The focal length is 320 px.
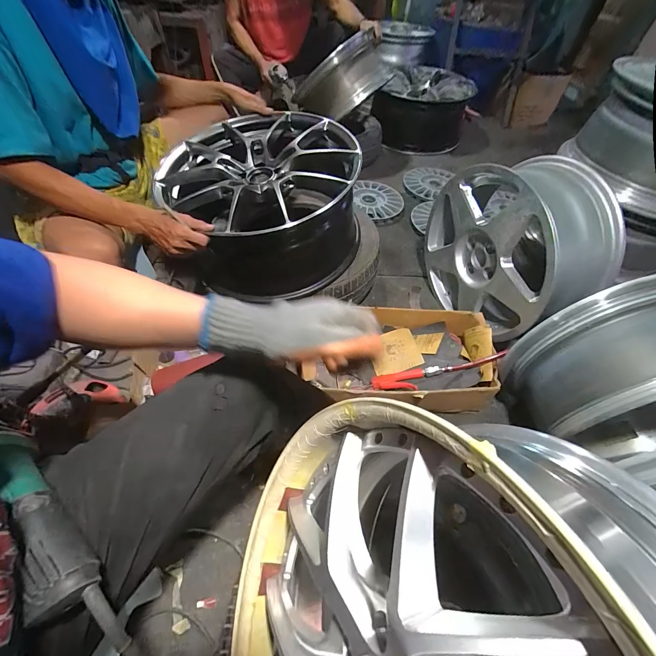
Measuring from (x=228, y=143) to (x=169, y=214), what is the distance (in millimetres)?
408

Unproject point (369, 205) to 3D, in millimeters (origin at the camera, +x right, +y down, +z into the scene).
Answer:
(170, -501, 1290)

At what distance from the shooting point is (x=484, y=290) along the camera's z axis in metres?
0.845

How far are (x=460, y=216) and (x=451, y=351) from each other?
1.213ft

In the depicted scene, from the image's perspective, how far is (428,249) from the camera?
3.314 ft

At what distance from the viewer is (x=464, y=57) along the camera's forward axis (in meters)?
1.767

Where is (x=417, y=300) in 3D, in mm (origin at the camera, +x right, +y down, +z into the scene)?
(293, -89, 1035)

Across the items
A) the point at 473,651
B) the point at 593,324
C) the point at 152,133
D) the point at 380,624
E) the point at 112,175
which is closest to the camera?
the point at 473,651

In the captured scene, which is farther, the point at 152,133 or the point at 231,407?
the point at 152,133

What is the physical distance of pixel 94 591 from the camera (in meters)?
0.289

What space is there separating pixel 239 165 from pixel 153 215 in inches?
11.33

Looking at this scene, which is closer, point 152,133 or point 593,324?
point 593,324

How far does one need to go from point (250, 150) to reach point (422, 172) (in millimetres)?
939

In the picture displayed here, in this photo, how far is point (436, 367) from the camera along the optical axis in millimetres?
793

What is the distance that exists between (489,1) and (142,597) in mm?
2868

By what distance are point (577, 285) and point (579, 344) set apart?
0.245 metres

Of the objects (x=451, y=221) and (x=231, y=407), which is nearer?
(x=231, y=407)

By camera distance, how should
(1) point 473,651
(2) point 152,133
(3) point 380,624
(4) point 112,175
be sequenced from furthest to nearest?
1. (2) point 152,133
2. (4) point 112,175
3. (3) point 380,624
4. (1) point 473,651

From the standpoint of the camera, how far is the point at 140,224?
623mm

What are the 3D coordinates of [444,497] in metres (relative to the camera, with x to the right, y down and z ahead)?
(0.209, 0.306, 0.567)

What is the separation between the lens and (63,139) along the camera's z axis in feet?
2.191

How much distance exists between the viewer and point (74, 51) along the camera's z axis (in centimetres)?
59.2

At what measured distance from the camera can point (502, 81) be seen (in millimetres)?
1845
